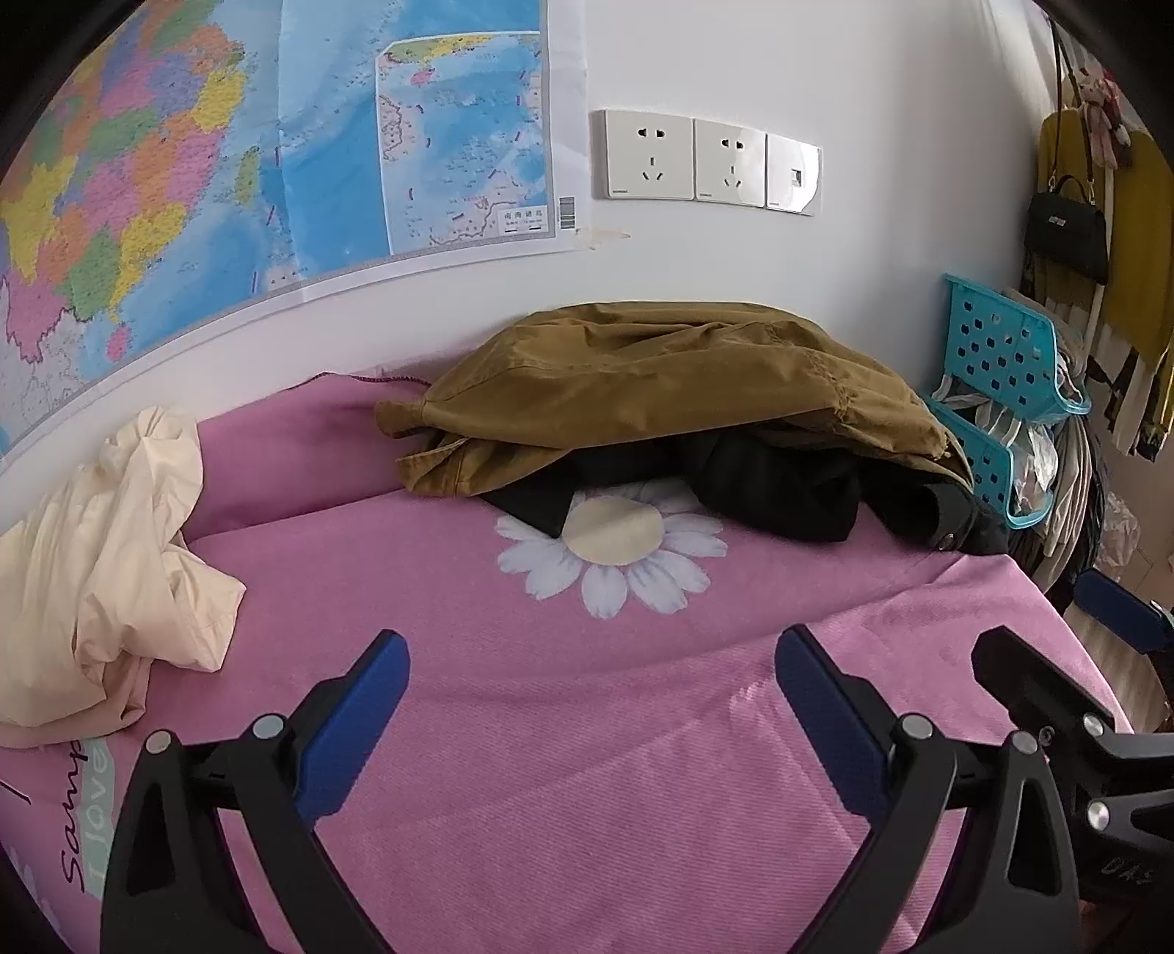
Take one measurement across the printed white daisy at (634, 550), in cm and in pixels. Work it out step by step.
Actual size ≈ 13.8 cm
Endpoints: (500, 568), (721, 539)
Apparent size = √((721 - 500)² + (568 - 539)²) = 223 px
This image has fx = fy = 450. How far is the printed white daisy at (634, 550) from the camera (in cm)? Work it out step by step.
Depth = focal length · actual size / apparent size = 450 · 13.8 / 223 = 27.8 cm
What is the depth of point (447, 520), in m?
0.290
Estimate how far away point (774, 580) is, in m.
0.248
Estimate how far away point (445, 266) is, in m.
0.313
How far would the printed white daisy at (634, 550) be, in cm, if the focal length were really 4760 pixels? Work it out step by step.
Depth = focal length · actual size / apparent size = 4760 · 13.8 / 223 = 294.6 cm
